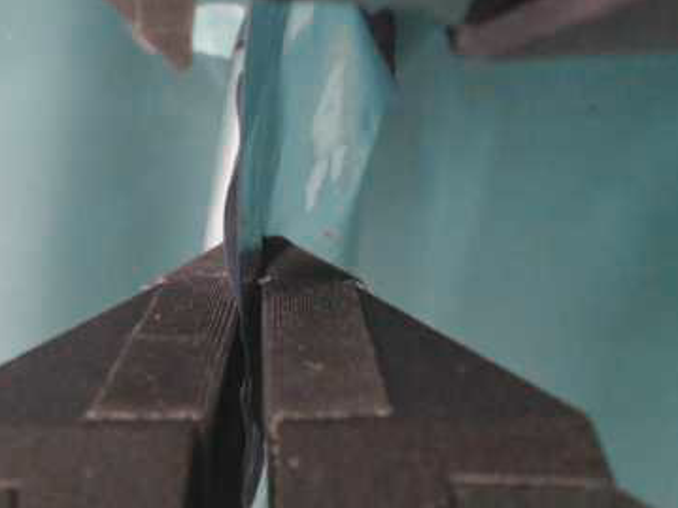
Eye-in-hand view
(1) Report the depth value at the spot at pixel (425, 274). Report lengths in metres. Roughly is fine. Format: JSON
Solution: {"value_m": 0.32}
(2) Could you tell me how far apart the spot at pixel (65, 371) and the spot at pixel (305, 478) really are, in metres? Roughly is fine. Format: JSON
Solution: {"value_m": 0.03}
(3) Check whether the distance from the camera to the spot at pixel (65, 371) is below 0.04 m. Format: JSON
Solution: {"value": false}
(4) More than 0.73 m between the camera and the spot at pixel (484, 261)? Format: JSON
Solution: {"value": false}
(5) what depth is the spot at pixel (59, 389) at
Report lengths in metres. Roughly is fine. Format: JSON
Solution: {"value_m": 0.10}
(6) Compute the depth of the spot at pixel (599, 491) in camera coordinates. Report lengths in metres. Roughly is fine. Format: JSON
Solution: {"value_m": 0.08}
